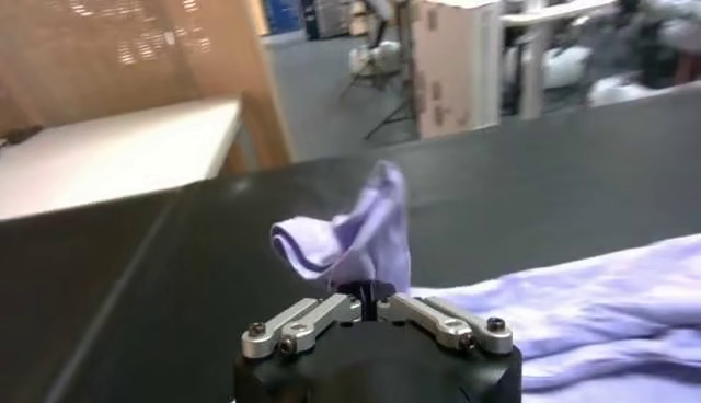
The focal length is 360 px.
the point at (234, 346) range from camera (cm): 37
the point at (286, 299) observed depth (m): 0.43
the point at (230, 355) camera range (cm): 36
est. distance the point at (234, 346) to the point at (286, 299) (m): 0.08
